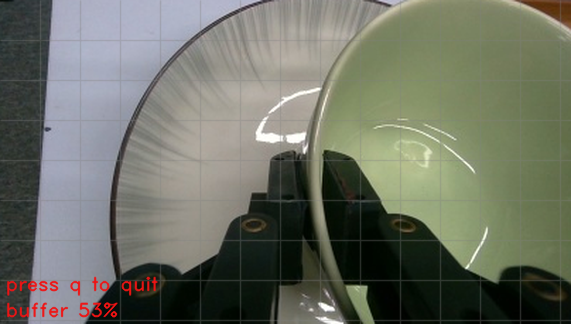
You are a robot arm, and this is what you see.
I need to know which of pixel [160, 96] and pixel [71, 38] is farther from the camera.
pixel [71, 38]

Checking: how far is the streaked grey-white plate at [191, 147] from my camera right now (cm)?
12.5

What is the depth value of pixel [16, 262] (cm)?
65.6

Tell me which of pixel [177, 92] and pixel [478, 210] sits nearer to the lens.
pixel [177, 92]

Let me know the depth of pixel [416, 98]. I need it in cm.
12.7

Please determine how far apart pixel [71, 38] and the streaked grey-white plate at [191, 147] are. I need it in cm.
7.9

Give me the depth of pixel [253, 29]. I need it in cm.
13.1

